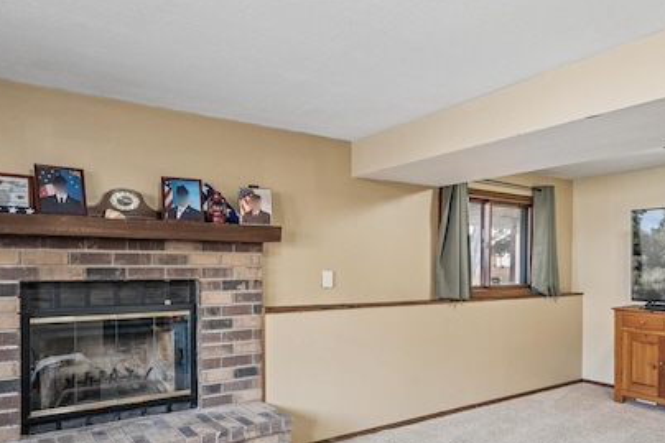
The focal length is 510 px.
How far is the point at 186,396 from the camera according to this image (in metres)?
3.13

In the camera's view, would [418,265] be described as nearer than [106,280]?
No

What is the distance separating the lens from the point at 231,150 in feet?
11.3

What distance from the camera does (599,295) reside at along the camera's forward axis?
16.9ft

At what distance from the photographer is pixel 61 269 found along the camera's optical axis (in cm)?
280

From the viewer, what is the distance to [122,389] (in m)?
3.00

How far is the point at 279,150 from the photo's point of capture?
3.60 m

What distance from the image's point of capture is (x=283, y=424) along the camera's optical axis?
295 cm

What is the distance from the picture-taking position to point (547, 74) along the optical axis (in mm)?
2505

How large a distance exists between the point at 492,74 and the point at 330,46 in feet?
2.73

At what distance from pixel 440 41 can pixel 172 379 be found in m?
2.43

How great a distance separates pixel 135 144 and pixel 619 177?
4448 millimetres

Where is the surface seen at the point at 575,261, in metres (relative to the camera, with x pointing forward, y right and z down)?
(5.40, 2.62, 0.43)

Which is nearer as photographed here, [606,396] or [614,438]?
[614,438]

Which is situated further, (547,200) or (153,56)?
(547,200)

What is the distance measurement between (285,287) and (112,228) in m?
1.19

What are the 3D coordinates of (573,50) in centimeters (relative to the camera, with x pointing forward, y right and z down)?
(225, 105, -74)

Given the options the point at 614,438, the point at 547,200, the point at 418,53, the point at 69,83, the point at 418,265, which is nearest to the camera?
the point at 418,53

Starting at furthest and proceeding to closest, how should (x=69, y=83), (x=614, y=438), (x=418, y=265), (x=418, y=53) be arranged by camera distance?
1. (x=418, y=265)
2. (x=614, y=438)
3. (x=69, y=83)
4. (x=418, y=53)

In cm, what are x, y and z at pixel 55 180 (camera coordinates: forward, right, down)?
(282, -146, -21)

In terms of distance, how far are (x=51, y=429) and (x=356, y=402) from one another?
1.93m

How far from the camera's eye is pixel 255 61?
2483mm

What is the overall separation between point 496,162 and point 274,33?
1747 millimetres
